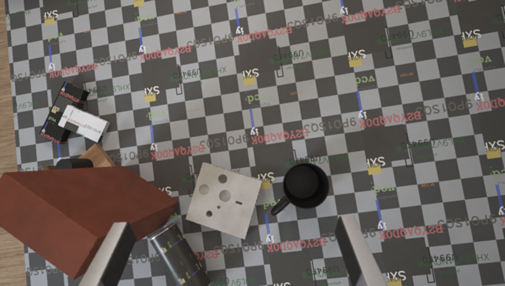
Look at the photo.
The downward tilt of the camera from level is 84°.
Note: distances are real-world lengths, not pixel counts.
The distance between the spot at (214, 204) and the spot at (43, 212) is 9.9 in.
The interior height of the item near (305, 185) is 2.5 in.
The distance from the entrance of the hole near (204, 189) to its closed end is 0.2 in.
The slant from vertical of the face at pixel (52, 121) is 90°.
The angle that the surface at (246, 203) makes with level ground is 0°.
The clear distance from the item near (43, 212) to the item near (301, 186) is 7.2 in.
